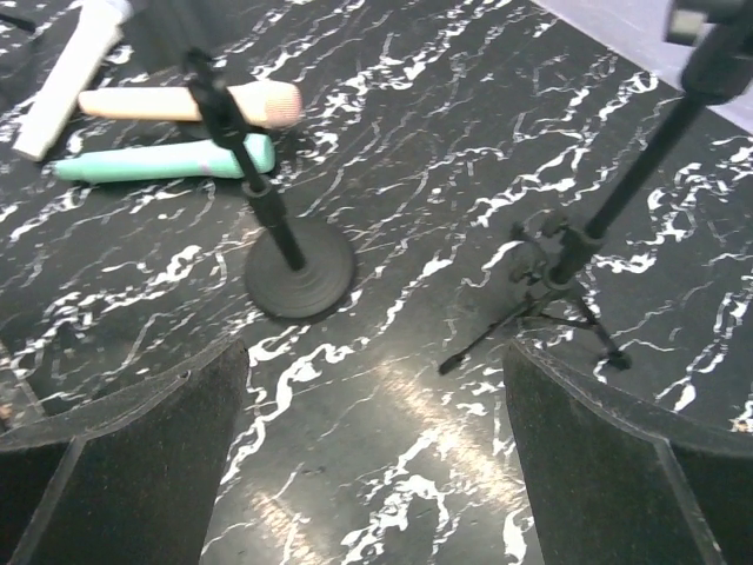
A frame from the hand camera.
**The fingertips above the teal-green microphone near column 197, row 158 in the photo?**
No.

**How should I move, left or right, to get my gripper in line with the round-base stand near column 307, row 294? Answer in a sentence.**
I'm going with left.

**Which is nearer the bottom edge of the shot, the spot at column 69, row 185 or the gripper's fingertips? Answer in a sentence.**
The gripper's fingertips are closer to the bottom edge than the spot at column 69, row 185.

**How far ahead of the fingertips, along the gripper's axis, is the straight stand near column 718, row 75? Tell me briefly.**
About 7.2 centimetres along the axis.

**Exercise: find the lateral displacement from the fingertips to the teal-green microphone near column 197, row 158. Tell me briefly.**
About 18.2 centimetres to the left, I think.

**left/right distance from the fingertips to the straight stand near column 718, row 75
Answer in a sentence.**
It's 11.6 centimetres to the right.

